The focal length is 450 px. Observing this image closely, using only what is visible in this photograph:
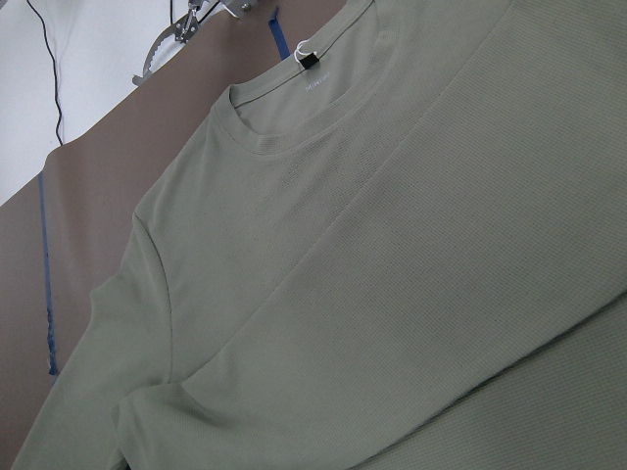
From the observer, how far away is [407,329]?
12.27 inches

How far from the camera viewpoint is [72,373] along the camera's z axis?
49.8 cm

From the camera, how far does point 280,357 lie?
0.360 metres

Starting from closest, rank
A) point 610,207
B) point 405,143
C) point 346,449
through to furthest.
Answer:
point 610,207, point 346,449, point 405,143

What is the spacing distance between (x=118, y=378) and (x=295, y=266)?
0.777 ft

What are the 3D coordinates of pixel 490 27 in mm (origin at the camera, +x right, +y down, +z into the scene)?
(127, -149, 327)

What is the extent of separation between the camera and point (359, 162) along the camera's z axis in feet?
1.186

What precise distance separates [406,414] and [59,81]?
886 millimetres

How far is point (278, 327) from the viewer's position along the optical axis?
0.368 metres

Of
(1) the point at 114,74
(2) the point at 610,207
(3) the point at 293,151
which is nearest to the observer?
(2) the point at 610,207

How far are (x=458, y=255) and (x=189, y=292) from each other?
253 millimetres

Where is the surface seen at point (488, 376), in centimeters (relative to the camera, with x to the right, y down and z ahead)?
(10.7, 8.8, 27.8)

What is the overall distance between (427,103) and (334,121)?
0.080m

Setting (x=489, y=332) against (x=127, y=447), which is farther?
(x=127, y=447)

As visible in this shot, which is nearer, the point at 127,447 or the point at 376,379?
the point at 376,379

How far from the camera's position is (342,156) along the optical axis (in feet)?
1.217

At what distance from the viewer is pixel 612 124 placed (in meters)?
0.273

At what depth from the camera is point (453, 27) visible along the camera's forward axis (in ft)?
1.123

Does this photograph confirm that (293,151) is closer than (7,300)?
Yes

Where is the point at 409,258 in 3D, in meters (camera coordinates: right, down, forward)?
(0.068, 0.018, 0.322)

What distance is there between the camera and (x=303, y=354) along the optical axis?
350 mm

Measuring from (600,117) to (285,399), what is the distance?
0.290 meters
